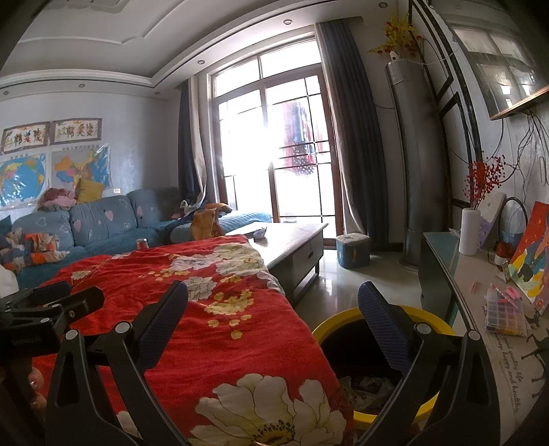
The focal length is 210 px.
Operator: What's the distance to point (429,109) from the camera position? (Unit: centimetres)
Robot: 117.4
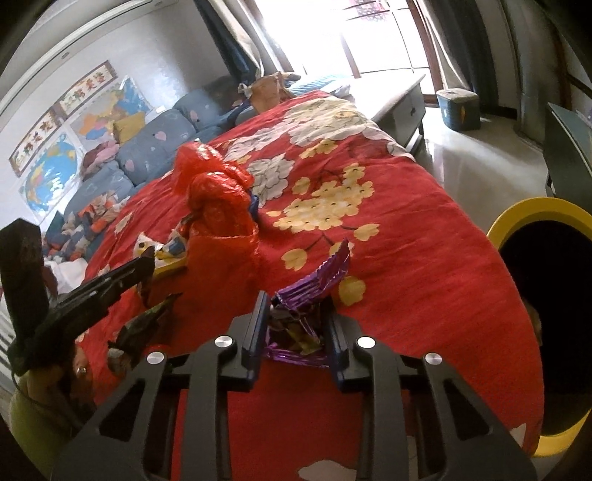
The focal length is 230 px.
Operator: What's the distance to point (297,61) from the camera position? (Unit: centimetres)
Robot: 197.4
